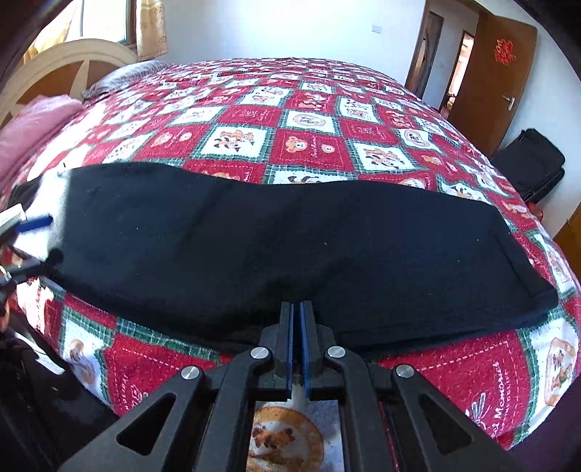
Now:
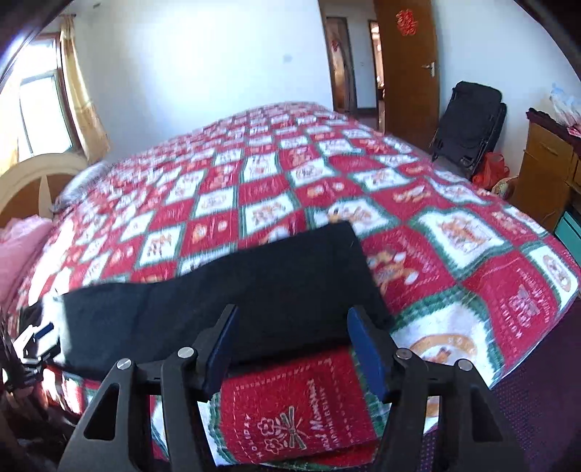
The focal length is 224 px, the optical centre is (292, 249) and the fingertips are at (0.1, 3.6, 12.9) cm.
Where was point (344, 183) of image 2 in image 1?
[455, 166]
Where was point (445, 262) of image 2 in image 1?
[554, 282]
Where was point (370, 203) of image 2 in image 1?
[487, 198]
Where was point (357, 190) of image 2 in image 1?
[471, 179]
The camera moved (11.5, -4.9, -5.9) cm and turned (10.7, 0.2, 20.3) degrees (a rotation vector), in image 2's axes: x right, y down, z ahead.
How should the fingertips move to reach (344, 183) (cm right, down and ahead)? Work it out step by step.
Match in image 1: (455, 166)
Lens distortion: too large to triangulate
Depth ~ 34.3 cm
Right of the camera ~ 8.3 cm
Down from the camera ~ -10.7 cm
From the fingertips = (right, down, depth) - fingertips = (8.3, -10.7, 34.3) - (0.1, 3.6, 12.9) = (8.2, -14.3, 21.4) cm
Would closing now pinch that exact spot? no
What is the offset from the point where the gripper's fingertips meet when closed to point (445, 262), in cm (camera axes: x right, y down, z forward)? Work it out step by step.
Match in image 1: (554, 282)
Lens distortion: too large to triangulate
Depth ~ 14.8 cm
Right of the camera ~ 12.2 cm
Down from the camera ~ 1.0 cm
From the fingertips = (right, down, depth) - fingertips = (12.2, 1.0, 14.8) - (0.1, 3.6, 12.9) = (12.1, -2.6, 1.9) cm
Would closing now pinch that exact spot? no
